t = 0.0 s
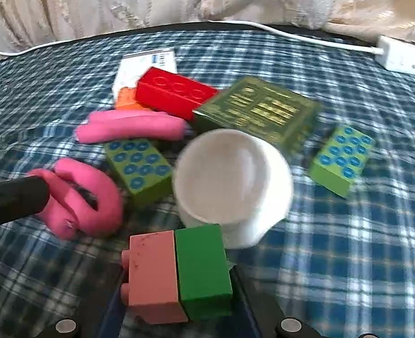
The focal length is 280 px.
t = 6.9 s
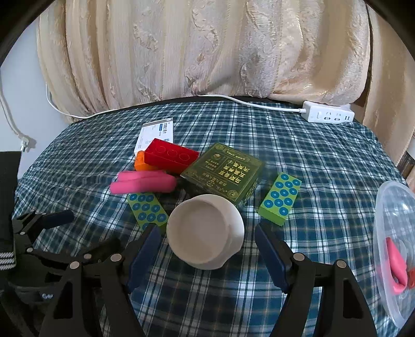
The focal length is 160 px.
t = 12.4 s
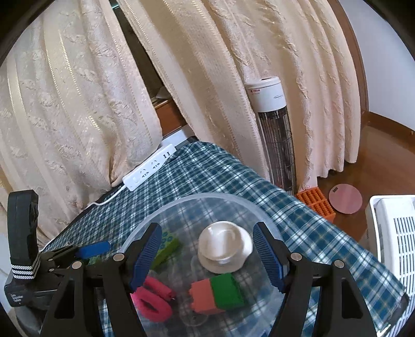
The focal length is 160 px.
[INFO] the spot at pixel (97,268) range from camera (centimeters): 6.3
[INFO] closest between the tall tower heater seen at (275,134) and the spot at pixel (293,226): spot at pixel (293,226)
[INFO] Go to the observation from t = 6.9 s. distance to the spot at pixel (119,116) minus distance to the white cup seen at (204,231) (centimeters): 30.0
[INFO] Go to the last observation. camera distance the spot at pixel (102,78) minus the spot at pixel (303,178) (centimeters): -53.5
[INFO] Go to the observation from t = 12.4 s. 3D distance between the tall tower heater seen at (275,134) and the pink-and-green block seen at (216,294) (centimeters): 52.3
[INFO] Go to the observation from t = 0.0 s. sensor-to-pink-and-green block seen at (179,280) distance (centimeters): 9.6
